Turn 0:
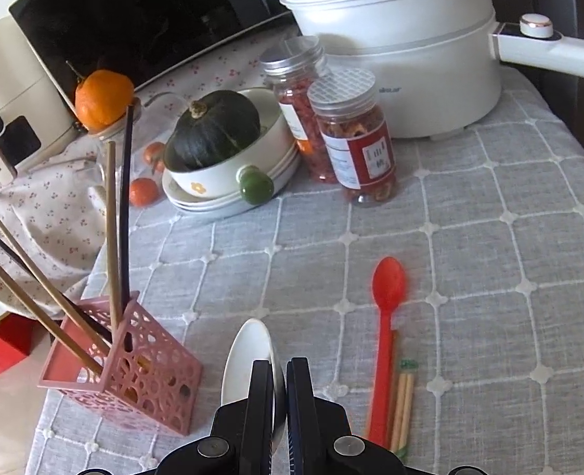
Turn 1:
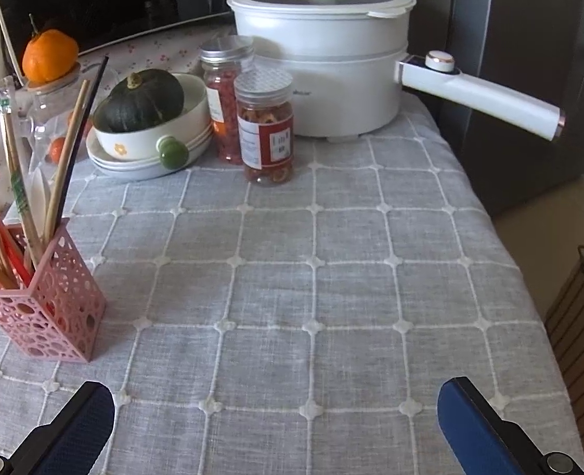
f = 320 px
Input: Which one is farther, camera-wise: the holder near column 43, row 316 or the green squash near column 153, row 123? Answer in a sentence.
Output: For the holder near column 43, row 316 versus the green squash near column 153, row 123, the deeper object is the green squash.
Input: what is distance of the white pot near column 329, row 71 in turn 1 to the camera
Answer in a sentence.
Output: Looking through the camera, the white pot near column 329, row 71 in turn 1 is about 400 mm away.
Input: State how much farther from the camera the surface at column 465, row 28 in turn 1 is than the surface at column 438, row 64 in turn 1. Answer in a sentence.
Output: The extra depth of the surface at column 465, row 28 in turn 1 over the surface at column 438, row 64 in turn 1 is 71 mm.
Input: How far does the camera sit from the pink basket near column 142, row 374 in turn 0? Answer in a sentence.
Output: The camera is separated from the pink basket near column 142, row 374 in turn 0 by 231 mm.
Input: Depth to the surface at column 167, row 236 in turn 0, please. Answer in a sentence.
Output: Seen from the camera, the surface at column 167, row 236 in turn 0 lies at a depth of 436 mm.
